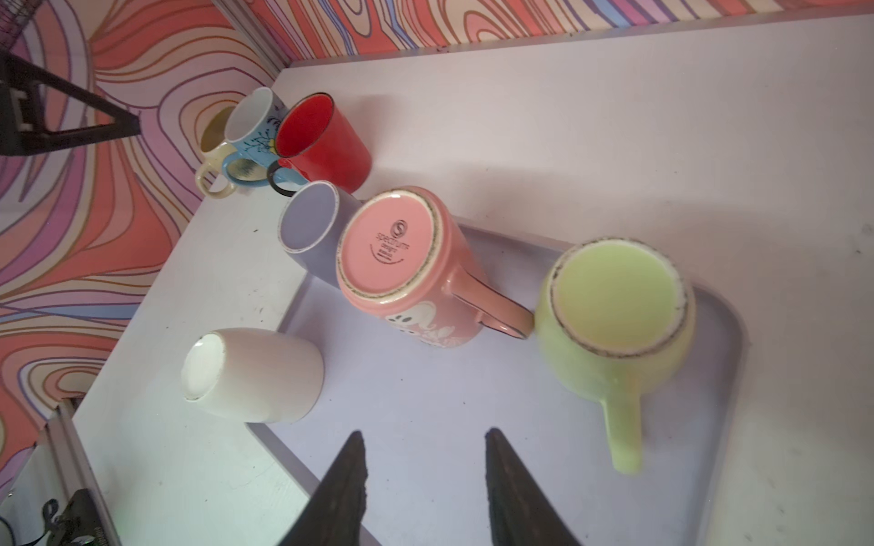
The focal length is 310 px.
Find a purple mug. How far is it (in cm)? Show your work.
Location: (320, 209)
Edge pixels: (305, 268), (329, 182)
Apparent size = √((329 − 305)² + (268 − 182)²) = 89 px
Actual size ≈ 8.0 cm
Depth = focal length × actual size ÷ apparent size = 310 × 8.0 ÷ 89 = 27.9 cm
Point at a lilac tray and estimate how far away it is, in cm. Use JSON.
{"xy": [423, 396], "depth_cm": 26.8}
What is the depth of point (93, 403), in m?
0.494
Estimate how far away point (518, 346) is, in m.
0.250
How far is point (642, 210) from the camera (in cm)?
25.0
